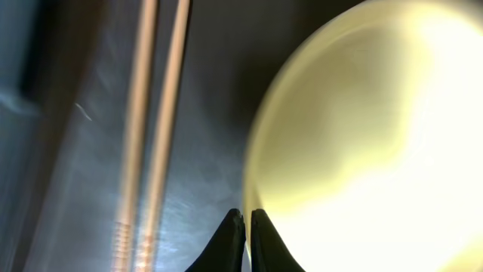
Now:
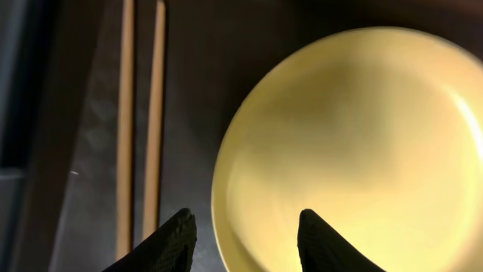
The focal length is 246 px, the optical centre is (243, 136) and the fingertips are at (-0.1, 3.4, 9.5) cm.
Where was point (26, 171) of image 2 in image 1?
[43, 111]
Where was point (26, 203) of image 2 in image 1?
[38, 142]
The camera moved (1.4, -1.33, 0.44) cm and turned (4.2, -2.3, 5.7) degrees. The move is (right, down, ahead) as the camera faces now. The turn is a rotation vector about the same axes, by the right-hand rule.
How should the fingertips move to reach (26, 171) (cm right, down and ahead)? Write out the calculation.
In image 1: (43, 111)
Lens distortion: small
With the camera's turn undone = (43, 111) rotated by (-4.2, 2.3, -5.7) degrees = (59, 148)
Parallax in x = 59 - 26 = 33 px
Pixels from centre = 59 - 243 = -184 px
Depth = (focal length · move right - pixels from centre · move ahead) / parallax = (246 · 1.4 - (-184) · 0.44) / 33 = (344.4 - (-80.96)) / 33 = 425.36 / 33 = 12.9 cm
Right of the camera = (x - centre x) · depth / focal length = (26 - 243) · 12.9 / 246 = -11.4 cm
Down from the camera = (y - centre y) · depth / focal length = (171 - 136) · 12.9 / 246 = 1.8 cm
Offset = (right, down, depth) - fingertips = (-11.4, 1.8, 12.9) - (-0.1, 3.4, 9.5) = (-11.3, -1.6, 3.4) cm
Between the fingers? no
